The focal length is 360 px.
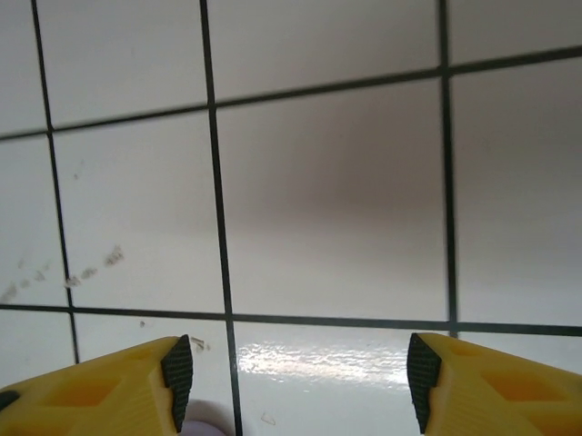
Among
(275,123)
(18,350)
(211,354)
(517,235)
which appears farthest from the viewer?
(18,350)

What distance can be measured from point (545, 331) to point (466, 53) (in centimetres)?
10.9

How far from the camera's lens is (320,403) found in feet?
0.534

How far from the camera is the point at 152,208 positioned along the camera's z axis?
0.180m

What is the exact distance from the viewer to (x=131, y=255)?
0.186 m

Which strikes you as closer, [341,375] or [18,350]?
[341,375]

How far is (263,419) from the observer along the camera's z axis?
172mm

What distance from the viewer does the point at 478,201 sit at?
13.6cm

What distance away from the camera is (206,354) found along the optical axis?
17.8 cm

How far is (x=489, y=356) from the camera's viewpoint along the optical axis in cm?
7.2

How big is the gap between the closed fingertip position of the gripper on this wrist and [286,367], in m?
0.080

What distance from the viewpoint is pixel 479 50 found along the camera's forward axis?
0.132 m

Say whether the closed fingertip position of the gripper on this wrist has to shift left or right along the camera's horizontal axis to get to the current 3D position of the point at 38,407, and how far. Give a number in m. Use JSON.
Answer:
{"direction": "left", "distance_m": 0.044}

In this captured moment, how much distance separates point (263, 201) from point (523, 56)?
0.114m

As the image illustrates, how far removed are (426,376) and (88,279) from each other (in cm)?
18.3

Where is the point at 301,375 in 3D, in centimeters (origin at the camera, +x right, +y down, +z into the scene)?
(0.5, 7.1, 16.4)

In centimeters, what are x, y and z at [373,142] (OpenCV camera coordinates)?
(3.4, -3.2, 14.6)

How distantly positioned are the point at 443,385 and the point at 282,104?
123 millimetres

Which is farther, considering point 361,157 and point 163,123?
point 163,123

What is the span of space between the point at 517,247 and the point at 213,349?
14.1 centimetres

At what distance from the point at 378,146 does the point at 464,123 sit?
3.3 centimetres

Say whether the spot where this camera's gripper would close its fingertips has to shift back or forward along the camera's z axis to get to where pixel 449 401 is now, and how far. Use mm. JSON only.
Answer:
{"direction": "back", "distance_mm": 24}

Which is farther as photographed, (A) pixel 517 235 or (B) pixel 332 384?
(B) pixel 332 384

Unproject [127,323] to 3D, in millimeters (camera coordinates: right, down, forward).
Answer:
(-87, 55, 191)

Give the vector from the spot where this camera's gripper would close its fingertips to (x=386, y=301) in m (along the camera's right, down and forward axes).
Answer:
(0.038, -0.001, 0.057)

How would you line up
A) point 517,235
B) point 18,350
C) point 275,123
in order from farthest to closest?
point 18,350, point 275,123, point 517,235

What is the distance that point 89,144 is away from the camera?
18.7cm
